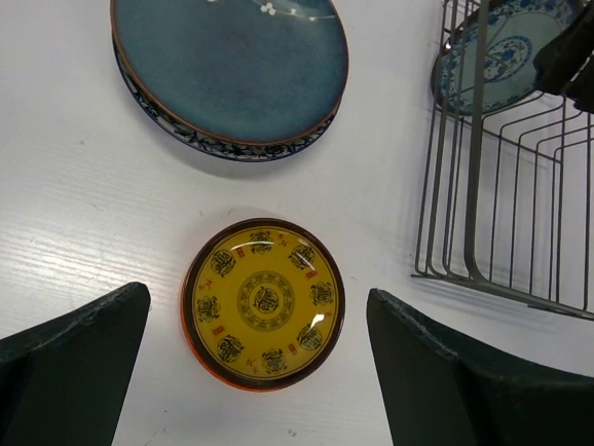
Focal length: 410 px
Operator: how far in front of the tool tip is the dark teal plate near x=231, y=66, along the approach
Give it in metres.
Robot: Roughly 0.275 m.
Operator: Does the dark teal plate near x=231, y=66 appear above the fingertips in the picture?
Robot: Yes.
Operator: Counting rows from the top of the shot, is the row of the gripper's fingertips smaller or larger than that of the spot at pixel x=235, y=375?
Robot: The row number is smaller for the gripper's fingertips.
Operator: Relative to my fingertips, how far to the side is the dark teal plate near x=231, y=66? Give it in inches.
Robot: 1.3 in to the left or so.
